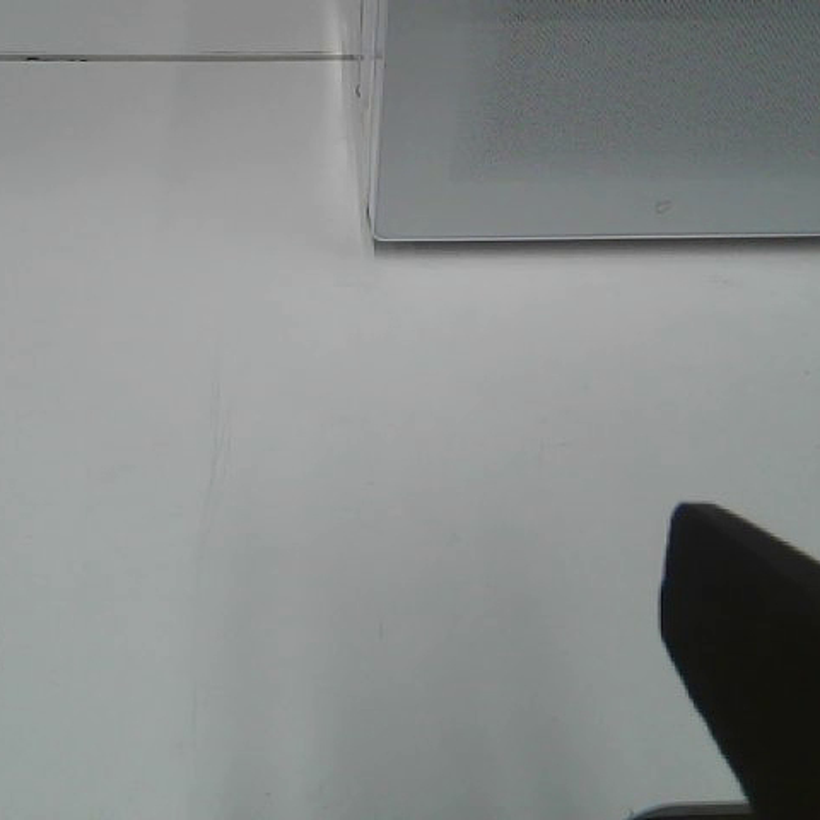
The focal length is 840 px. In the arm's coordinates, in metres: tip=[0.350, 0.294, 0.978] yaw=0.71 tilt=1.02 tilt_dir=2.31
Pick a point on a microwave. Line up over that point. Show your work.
Microwave: at (624, 120)
Going straight down, the gripper lands: below the image
Gap right in the image ≈ 0.164 m
Gap up in the image ≈ 0.358 m
Image right, in the arm's axes = (cos(yaw), sin(yaw)) = (cos(0.71), sin(0.71)) = (0.758, 0.652)
Image up, in the arm's axes = (-sin(yaw), cos(yaw)) = (-0.652, 0.758)
Move = gap right · image right + gap up · image up = 0.164 · (0.758, 0.652) + 0.358 · (-0.652, 0.758) = (-0.109, 0.378) m
Goal = tip + move = (0.350, 0.294) + (-0.109, 0.378) = (0.241, 0.672) m
Distance to move = √((-0.109)² + 0.378²) = 0.393 m
Already lined up (within 0.02 m)? 0.393 ≥ 0.02, so no
